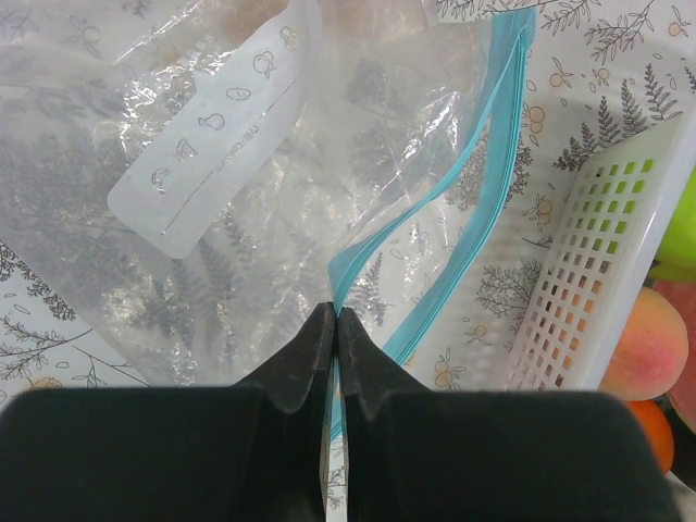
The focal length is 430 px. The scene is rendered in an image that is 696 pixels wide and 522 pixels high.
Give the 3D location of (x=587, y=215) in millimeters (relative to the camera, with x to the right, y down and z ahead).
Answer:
(141, -28, 241)

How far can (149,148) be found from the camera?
0.232 metres

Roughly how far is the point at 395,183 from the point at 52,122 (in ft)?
0.625

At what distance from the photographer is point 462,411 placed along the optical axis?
33 millimetres

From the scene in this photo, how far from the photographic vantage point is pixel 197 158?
23.7 cm

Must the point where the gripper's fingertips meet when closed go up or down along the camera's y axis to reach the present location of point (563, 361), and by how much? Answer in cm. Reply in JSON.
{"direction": "down", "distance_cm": 3.2}

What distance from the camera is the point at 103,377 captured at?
25.4cm

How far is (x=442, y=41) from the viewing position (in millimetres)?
248

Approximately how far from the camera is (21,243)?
231 millimetres

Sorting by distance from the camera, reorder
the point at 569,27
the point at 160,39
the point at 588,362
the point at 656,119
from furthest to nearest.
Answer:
1. the point at 656,119
2. the point at 569,27
3. the point at 160,39
4. the point at 588,362

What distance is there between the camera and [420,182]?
0.863 ft

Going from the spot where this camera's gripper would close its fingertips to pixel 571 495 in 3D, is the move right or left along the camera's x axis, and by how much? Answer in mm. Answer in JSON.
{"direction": "right", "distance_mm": 17}

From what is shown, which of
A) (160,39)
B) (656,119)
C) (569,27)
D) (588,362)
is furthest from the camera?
(656,119)

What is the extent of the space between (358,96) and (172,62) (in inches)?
4.04

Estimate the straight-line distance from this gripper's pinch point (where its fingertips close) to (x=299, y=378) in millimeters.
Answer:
66

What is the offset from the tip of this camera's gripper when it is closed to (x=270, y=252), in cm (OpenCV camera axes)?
(-4.0, -2.5, 10.7)

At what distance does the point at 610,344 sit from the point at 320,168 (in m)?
0.172

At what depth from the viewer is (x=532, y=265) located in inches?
11.43

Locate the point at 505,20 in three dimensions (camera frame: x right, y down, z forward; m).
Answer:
(0.098, -0.145, 0.251)

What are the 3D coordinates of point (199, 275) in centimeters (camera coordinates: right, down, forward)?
(-8.3, 0.6, 25.2)

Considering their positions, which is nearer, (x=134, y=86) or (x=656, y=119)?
(x=134, y=86)

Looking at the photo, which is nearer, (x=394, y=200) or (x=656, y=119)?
(x=394, y=200)

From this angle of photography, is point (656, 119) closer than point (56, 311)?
No

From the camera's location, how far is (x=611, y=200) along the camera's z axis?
21.8 centimetres

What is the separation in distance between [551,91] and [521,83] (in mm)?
26

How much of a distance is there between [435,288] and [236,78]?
17.4 centimetres

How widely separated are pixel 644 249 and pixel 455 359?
5.71 inches
